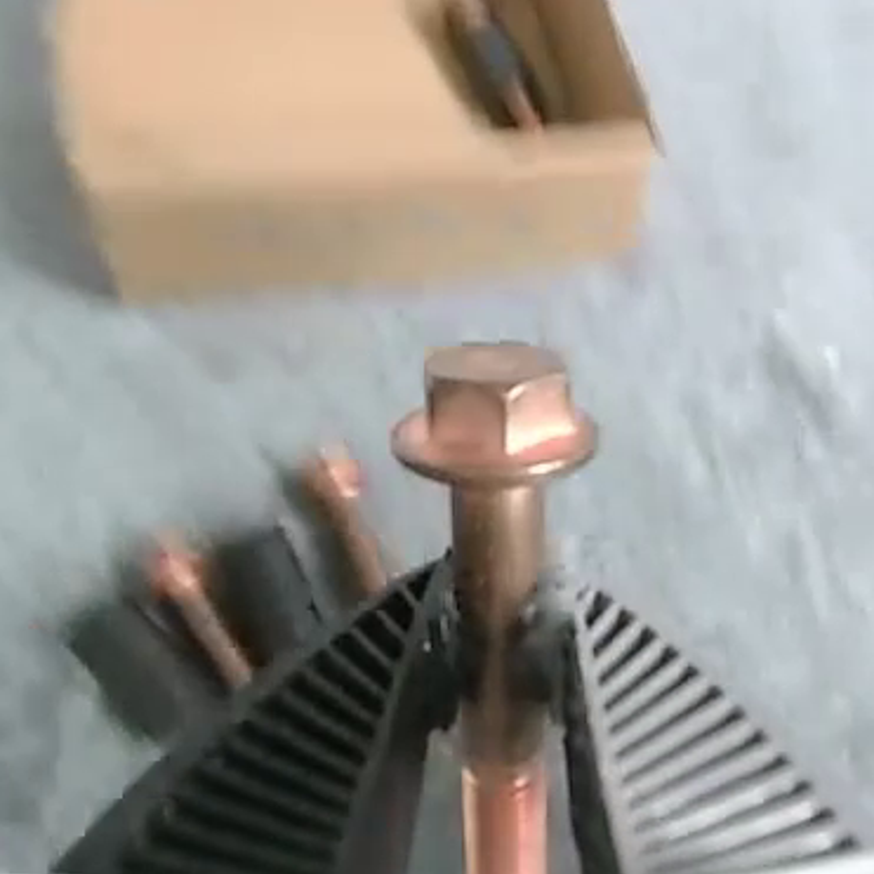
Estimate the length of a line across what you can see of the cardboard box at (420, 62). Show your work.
Real span ≈ 15.5 cm
Edge pixels: (56, 82), (626, 52)
Span in pixels = √((626 - 56)² + (82 - 52)²) = 571 px
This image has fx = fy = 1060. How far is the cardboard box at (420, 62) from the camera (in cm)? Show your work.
Distance from the camera = focal length · real span / span in pixels = 1060 · 15.5 / 571 = 28.8 cm
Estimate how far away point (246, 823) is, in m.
0.085
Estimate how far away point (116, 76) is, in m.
0.330
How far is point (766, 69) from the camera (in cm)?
36.8
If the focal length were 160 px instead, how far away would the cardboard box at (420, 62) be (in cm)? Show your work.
Distance from the camera = focal length · real span / span in pixels = 160 · 15.5 / 571 = 4.3 cm
